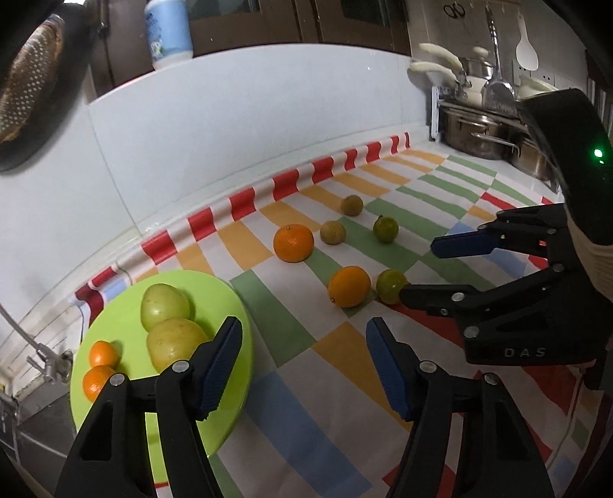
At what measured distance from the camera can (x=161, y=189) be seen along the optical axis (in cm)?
26.3

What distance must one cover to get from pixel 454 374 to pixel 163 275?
29.7 centimetres

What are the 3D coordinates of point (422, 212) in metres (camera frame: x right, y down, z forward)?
(0.158, -0.064, 0.282)

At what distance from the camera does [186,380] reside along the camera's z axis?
68 millimetres

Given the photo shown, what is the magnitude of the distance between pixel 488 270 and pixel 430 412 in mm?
214

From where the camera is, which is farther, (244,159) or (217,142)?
(244,159)

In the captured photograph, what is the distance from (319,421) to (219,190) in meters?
0.307

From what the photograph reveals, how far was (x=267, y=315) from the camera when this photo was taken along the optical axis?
201 millimetres

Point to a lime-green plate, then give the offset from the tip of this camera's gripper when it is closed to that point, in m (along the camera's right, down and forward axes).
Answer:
[233, 306], offset (-0.059, 0.004, 0.060)

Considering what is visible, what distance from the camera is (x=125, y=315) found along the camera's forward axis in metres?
0.206

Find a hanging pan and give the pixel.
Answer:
(27, 84)

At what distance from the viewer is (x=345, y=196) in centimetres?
33.7

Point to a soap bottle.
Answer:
[168,30]

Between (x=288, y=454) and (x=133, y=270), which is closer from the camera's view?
(x=288, y=454)

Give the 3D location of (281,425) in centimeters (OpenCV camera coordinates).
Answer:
(-1.5, 11.0, 12.8)

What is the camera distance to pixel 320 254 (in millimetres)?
251

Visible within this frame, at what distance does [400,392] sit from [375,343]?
0.034 metres

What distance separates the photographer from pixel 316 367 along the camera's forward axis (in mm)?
158

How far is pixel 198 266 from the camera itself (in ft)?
0.875

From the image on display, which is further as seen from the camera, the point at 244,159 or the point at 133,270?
the point at 244,159
